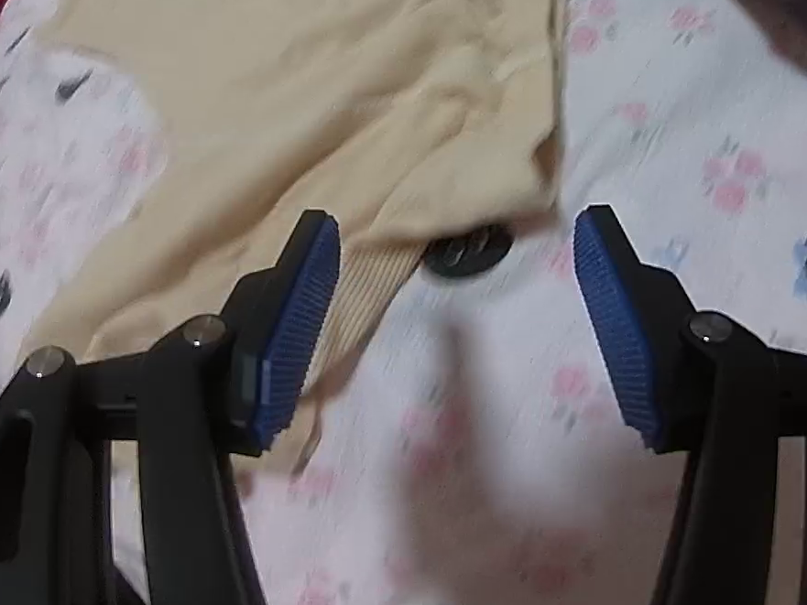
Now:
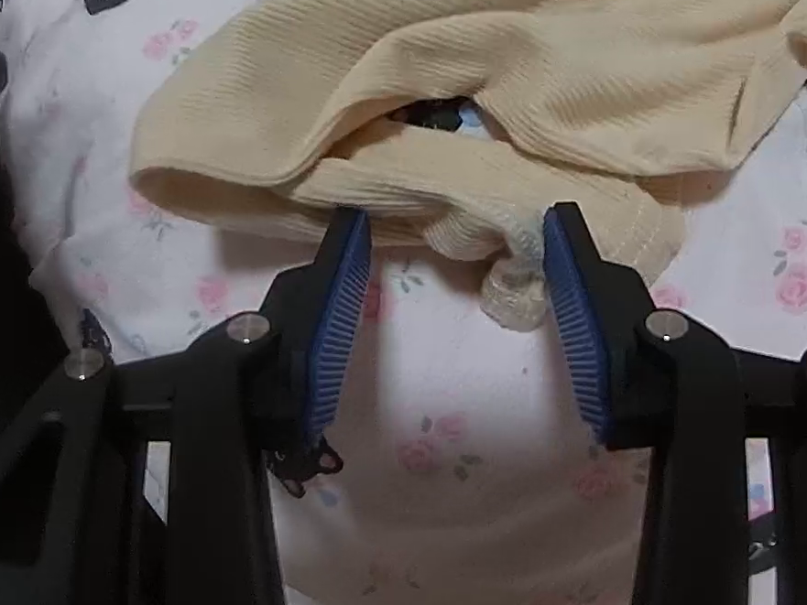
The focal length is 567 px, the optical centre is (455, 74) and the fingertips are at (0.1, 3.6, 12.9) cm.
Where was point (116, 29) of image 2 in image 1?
[5, 332]
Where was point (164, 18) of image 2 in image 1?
[24, 321]
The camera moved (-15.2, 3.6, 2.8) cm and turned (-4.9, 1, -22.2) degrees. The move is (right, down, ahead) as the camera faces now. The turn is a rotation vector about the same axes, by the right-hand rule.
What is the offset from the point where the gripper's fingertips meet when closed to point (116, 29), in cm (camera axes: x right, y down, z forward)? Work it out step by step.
Match in image 1: (5, 332)
Lens distortion: too large to triangulate
Depth ≈ 18.4 cm
Right of the camera ≈ -12.7 cm
Down from the camera ≈ -1.7 cm
Offset = (right, down, depth) − fingertips = (-12.7, -1.7, 18.4) − (0.1, 3.6, 12.9) = (-12.8, -5.3, 5.5) cm
If I closed now, would that point be between the fingertips? no
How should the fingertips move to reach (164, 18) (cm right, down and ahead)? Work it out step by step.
Match in image 1: (24, 321)
Lens distortion: too large to triangulate
Depth ≈ 18.4 cm
Right of the camera ≈ -10.5 cm
Down from the camera ≈ -2.0 cm
Offset = (right, down, depth) − fingertips = (-10.5, -2.0, 18.4) − (0.1, 3.6, 12.9) = (-10.6, -5.6, 5.5) cm
If I closed now, would that point be between the fingertips? no
